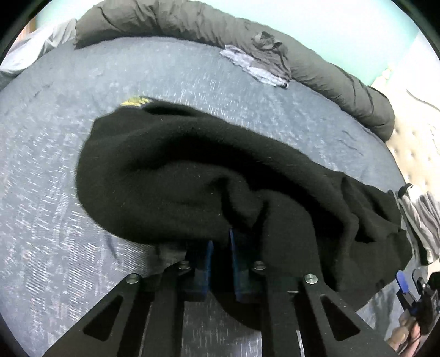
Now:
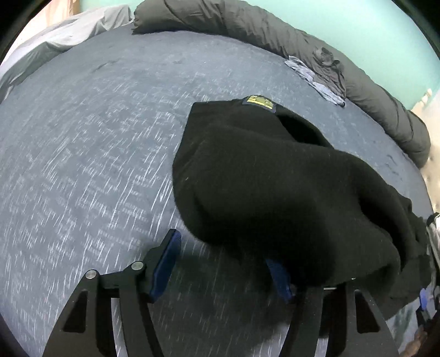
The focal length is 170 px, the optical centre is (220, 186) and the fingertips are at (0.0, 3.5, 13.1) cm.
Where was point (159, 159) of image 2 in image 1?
[61, 179]
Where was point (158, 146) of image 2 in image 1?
[61, 167]
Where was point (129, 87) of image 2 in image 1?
[52, 112]
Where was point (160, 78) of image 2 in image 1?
[78, 97]
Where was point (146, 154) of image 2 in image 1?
[54, 175]
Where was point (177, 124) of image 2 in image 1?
[79, 142]
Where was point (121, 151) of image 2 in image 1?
[38, 176]
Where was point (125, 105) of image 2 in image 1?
[46, 132]
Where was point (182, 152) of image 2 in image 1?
[75, 170]
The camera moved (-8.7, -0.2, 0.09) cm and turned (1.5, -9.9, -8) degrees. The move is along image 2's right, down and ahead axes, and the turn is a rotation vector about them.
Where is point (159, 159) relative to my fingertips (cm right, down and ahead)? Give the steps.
Same point in image 1: (61, 179)
Lens distortion: too large to triangulate
Estimated depth ≈ 14.5 cm
Right of the camera ≈ -5.6 cm
Down from the camera ≈ -2.5 cm
Offset = (right, down, depth) - fingertips = (-5.6, -2.5, 14.5) - (0.0, 3.5, 13.1) = (-5.6, -6.0, 1.4) cm
Between the fingers? no
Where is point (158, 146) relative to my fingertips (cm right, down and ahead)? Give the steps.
Same point in image 1: (61, 167)
Lens distortion: too large to triangulate
Estimated depth ≈ 15.1 cm
Right of the camera ≈ -6.0 cm
Down from the camera ≈ -3.9 cm
Offset = (right, down, depth) - fingertips = (-6.0, -3.9, 15.1) - (0.0, 3.5, 13.1) = (-6.0, -7.4, 2.0) cm
Between the fingers? no
